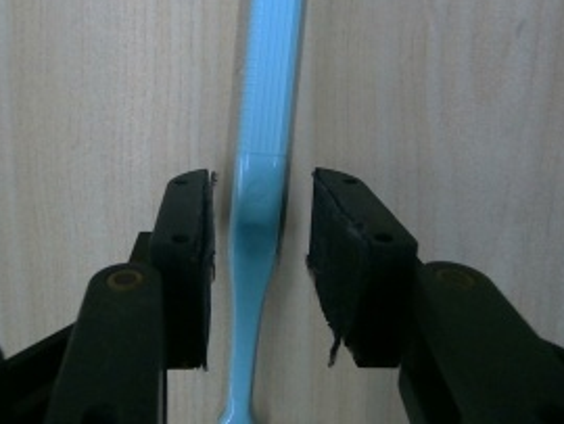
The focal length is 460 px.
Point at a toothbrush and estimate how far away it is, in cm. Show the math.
Position in the image: (253, 214)
Edge pixels: (234, 170), (284, 175)
Size in pixels = sqrt((284 - 234)^2 + (175 - 170)^2) = 50 px
Physical size ≈ 1.3 cm
Distance from the camera = focal length * physical size / size in pixels = 460 * 1.3 / 50 = 12.0 cm
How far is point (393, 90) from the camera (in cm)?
11.7
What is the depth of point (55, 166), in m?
0.12
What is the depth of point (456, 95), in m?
0.12
